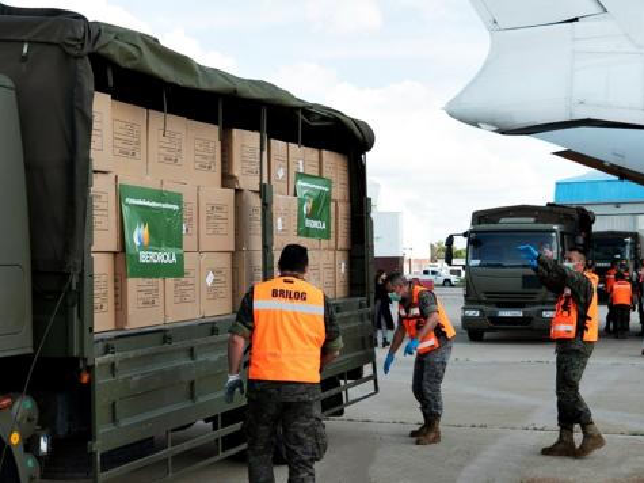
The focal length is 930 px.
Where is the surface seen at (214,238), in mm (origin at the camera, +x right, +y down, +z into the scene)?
(-782, -25, 6805)

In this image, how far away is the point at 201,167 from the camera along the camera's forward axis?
6.67 m

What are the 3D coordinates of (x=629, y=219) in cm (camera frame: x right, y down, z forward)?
(1542, -112, 4730)

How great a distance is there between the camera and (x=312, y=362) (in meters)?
5.65

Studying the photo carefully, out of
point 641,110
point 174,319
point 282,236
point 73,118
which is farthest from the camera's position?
point 641,110

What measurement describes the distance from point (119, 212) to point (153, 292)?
636 millimetres

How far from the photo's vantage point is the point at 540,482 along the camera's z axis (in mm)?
7435

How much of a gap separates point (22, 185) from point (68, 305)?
0.69 meters

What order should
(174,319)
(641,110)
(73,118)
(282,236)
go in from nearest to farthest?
(73,118), (174,319), (282,236), (641,110)

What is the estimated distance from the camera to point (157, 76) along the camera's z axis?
18.8 feet

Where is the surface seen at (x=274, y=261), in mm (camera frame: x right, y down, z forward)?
(-385, 160, 7570)

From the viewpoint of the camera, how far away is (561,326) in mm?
8290

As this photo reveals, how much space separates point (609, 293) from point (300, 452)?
17.0 meters

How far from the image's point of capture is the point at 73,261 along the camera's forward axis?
16.1 ft

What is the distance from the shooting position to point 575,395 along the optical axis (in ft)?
27.1

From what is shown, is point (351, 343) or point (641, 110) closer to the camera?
point (351, 343)

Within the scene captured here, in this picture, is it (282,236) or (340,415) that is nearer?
(282,236)

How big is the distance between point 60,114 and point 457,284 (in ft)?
210

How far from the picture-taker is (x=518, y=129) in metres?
17.8

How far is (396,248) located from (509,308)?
4411cm

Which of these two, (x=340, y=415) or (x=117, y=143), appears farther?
(x=340, y=415)

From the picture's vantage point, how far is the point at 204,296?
6.66m

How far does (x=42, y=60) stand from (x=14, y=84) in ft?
0.69
